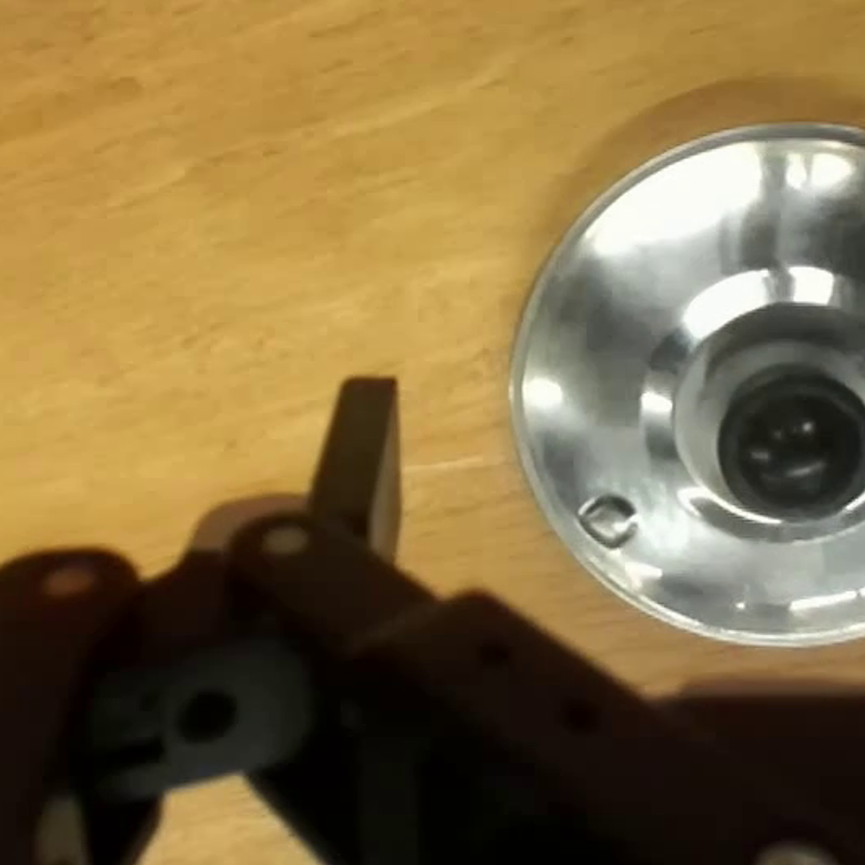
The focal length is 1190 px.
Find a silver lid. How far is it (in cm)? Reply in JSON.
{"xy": [792, 337], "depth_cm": 19.3}
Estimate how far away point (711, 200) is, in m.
0.199
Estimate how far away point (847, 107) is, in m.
0.204
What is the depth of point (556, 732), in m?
0.082
